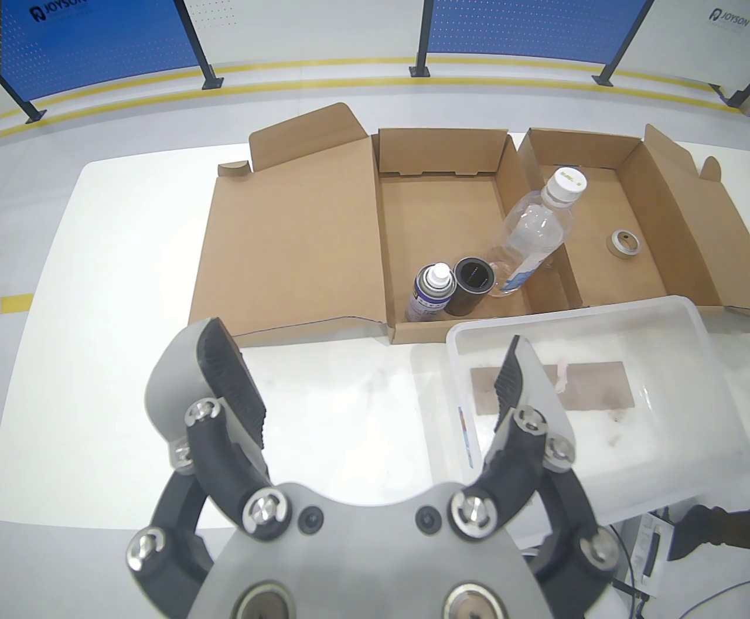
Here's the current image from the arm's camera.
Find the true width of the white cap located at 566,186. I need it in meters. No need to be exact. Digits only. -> 0.03
